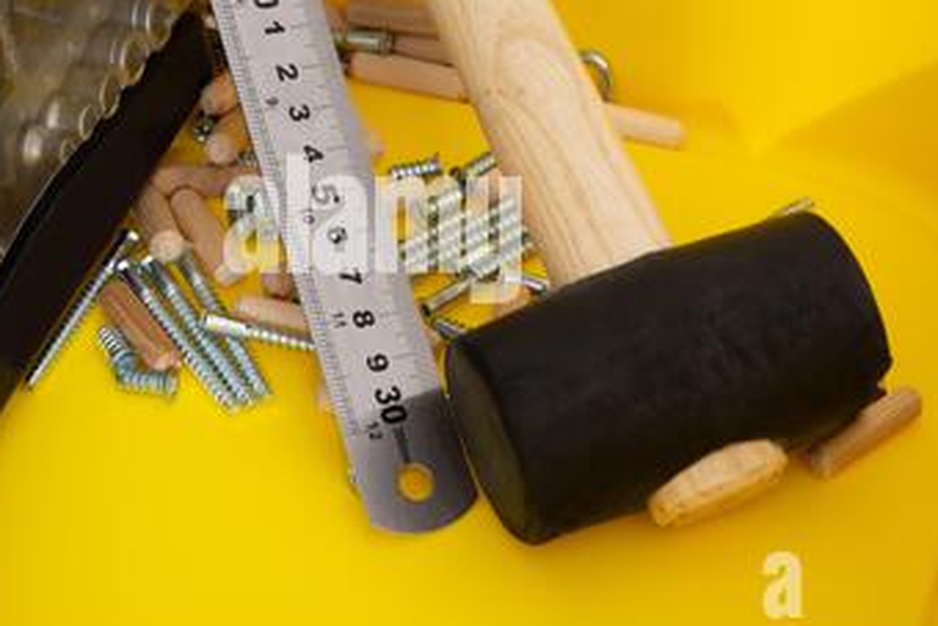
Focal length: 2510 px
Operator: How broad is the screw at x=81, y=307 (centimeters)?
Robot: Something like 0.3 centimeters.
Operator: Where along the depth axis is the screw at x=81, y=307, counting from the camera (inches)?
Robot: The depth is 24.4 inches.
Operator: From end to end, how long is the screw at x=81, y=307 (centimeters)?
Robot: Roughly 4.6 centimeters at its longest.
